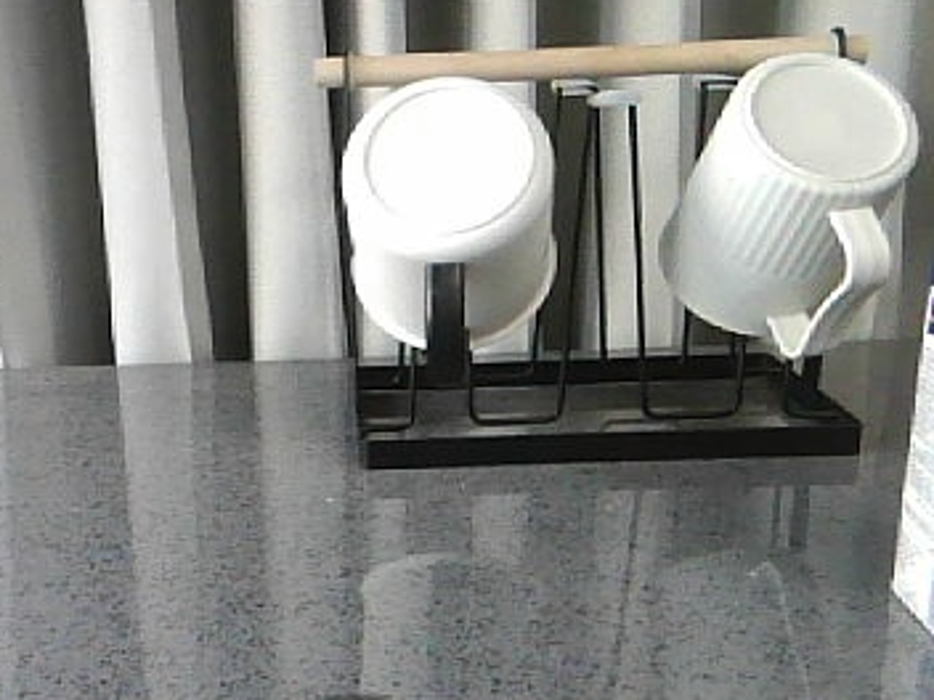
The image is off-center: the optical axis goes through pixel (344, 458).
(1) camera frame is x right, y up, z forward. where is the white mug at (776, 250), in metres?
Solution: (0.177, 0.085, 0.536)
